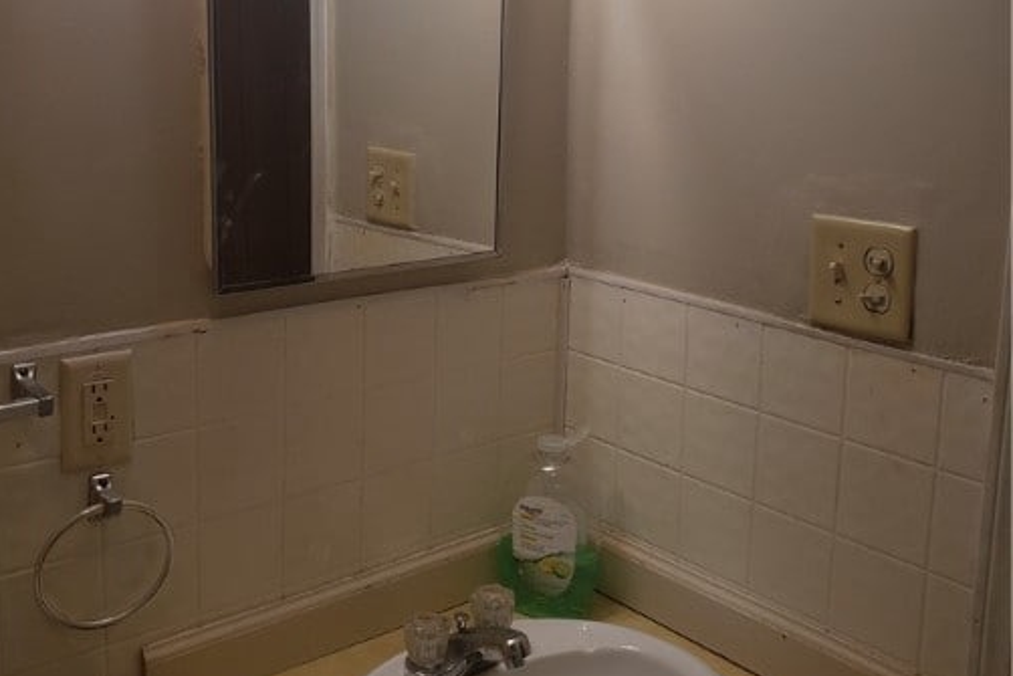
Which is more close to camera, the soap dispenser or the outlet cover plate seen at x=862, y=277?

Going with the outlet cover plate.

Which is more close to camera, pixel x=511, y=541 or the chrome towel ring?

Going with the chrome towel ring.

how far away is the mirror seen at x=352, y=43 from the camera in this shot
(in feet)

5.3 feet, roughly.

